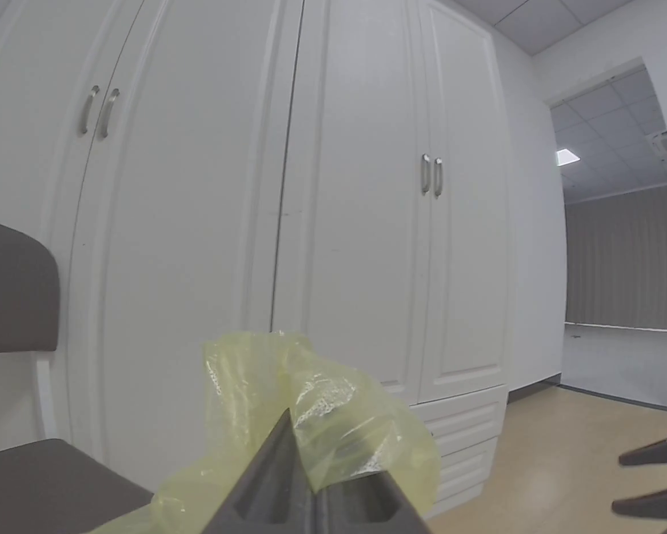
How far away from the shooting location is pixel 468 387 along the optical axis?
0.813m

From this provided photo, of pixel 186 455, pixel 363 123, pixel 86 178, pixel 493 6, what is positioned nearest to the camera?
pixel 86 178

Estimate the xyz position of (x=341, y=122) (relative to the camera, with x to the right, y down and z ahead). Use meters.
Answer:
(0.022, -0.341, 0.656)

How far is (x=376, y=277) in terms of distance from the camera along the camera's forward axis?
0.685m

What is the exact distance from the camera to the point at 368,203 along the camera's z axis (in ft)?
2.232

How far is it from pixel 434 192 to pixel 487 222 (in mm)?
230

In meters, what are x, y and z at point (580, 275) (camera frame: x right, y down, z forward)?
(5.114, 0.222, 5.113)

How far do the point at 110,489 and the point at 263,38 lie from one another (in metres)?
0.916

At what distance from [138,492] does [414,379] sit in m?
0.641

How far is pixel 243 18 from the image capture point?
1.831 ft

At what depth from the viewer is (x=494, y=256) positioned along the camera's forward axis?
2.835 ft

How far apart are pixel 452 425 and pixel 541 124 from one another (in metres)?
2.497

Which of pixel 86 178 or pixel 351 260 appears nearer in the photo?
pixel 86 178

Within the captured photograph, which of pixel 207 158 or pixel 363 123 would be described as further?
pixel 363 123

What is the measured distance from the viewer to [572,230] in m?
5.400

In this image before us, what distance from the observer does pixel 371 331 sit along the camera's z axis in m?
0.678

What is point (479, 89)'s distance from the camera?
2.881 feet

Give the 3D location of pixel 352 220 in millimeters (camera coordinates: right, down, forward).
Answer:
(44, -105, 662)

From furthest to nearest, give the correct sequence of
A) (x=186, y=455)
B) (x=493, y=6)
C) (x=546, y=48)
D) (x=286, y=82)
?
(x=546, y=48) > (x=493, y=6) > (x=286, y=82) > (x=186, y=455)

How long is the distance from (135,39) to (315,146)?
0.483 metres

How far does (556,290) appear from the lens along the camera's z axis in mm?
2013

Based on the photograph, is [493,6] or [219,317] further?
[493,6]

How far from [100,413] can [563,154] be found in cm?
576.1
